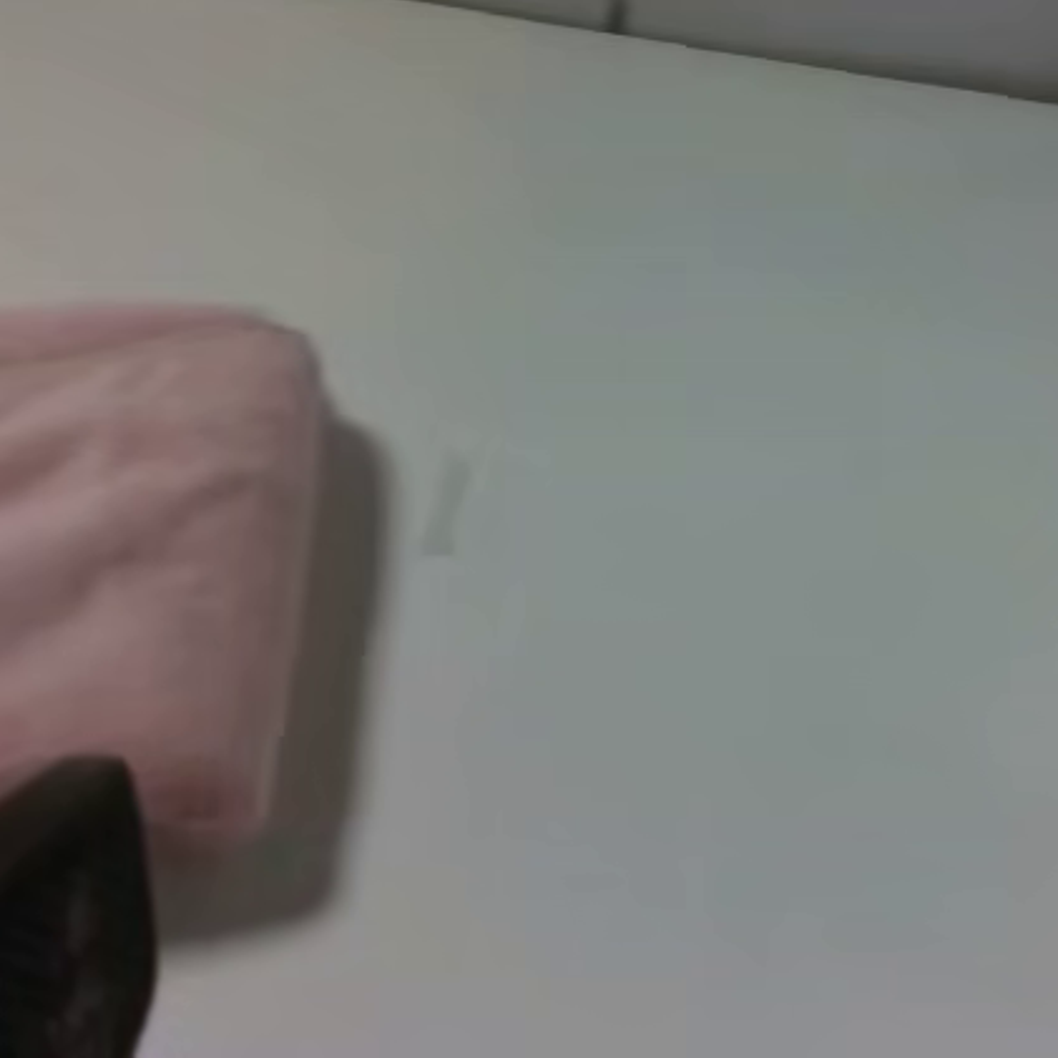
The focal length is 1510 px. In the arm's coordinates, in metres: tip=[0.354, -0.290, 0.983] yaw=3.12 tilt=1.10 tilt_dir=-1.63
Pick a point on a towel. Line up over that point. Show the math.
Towel: pixel (86, 534)
Where the gripper would land: below the image
Gap right in the image: about -0.134 m
Gap up in the image: about 0.175 m
Image right, in the arm's axes = (cos(yaw), sin(yaw)) = (cos(3.12), sin(3.12)) = (-1.000, 0.022)
Image up, in the arm's axes = (-sin(yaw), cos(yaw)) = (-0.022, -1.000)
Move = gap right * image right + gap up * image up = -0.134 * (-1.000, 0.022) + 0.175 * (-0.022, -1.000) = (0.130, -0.178) m
Goal = tip + move = (0.354, -0.290) + (0.130, -0.178) = (0.484, -0.468) m
Distance to move = sqrt(0.130^2 + (-0.178)^2) = 0.220 m
Lined up to begin with (within 0.02 m)? 0.220 >= 0.02, so no
